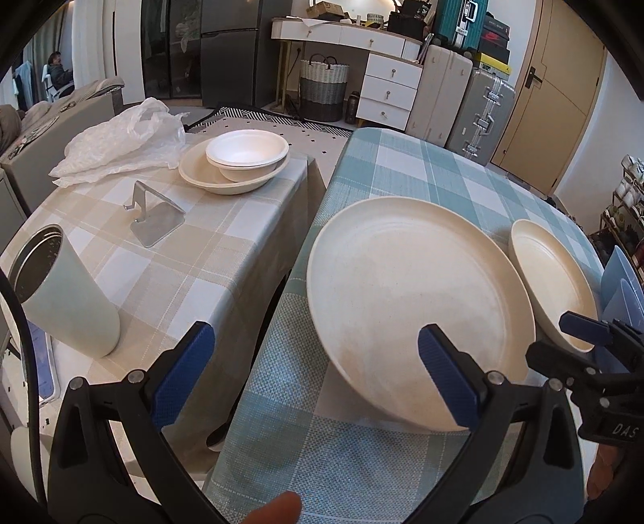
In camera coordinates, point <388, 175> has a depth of 36 cm.
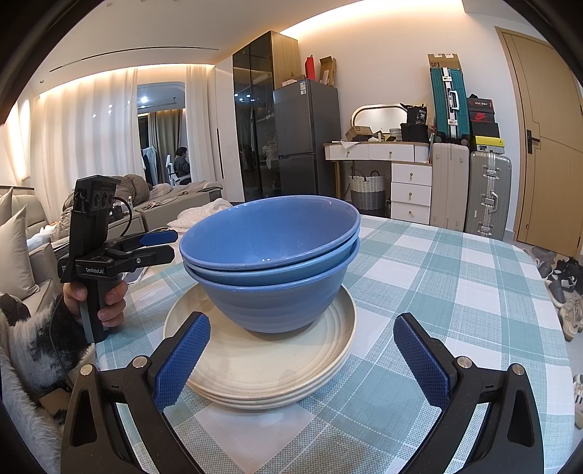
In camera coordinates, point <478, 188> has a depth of 136 cm.
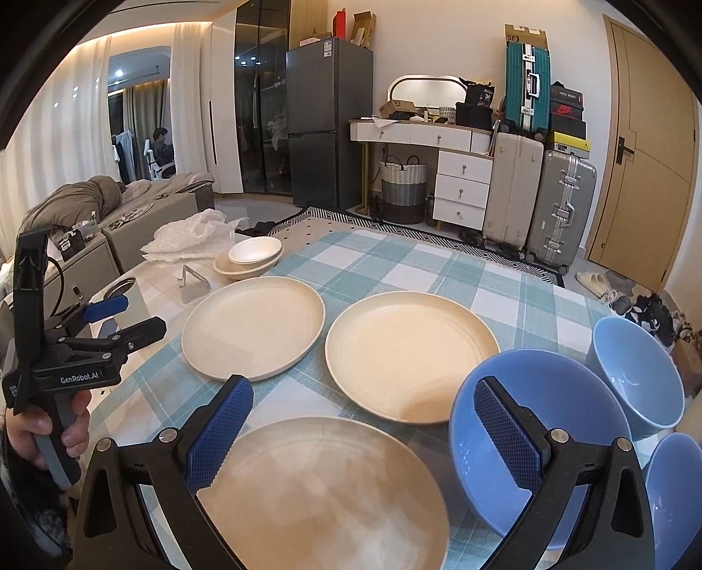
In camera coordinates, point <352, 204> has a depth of 239 cm.
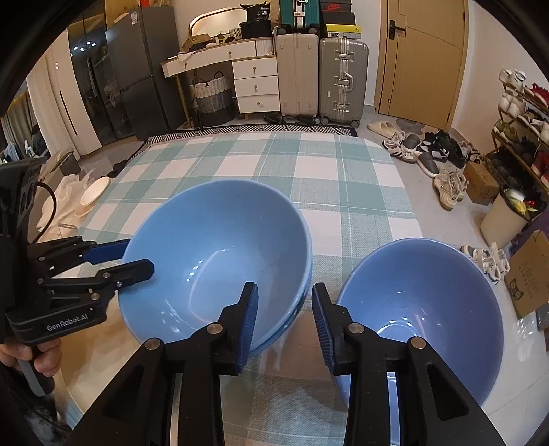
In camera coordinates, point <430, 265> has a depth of 19 cm.
